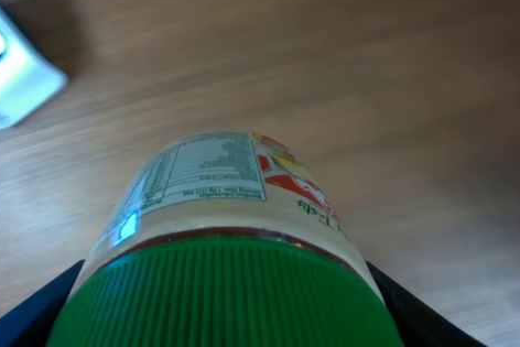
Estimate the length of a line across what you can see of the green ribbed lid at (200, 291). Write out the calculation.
Actual size ~ 5.7 cm
Edge pixels: (76, 291), (372, 291)
Size in the image = 372 - 76 = 296 px
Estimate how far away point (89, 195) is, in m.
0.358
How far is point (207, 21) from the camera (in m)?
0.360
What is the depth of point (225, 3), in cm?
36.0
